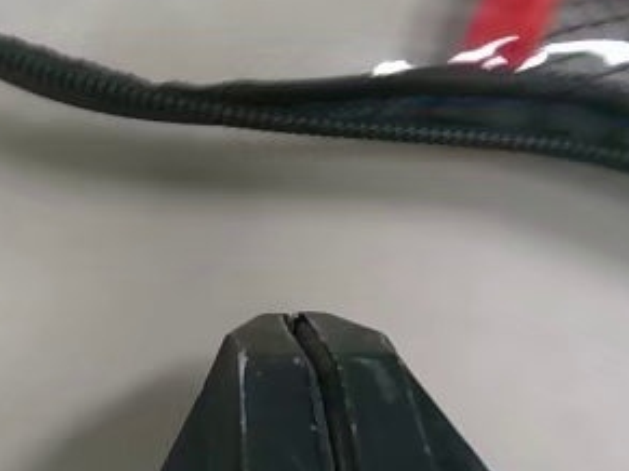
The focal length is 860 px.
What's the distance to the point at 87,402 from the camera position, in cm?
10.3
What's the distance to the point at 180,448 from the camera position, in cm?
7.6
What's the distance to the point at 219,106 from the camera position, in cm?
11.2
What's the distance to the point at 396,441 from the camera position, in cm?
6.9
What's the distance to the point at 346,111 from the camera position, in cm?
11.4
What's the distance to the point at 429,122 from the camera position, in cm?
11.6
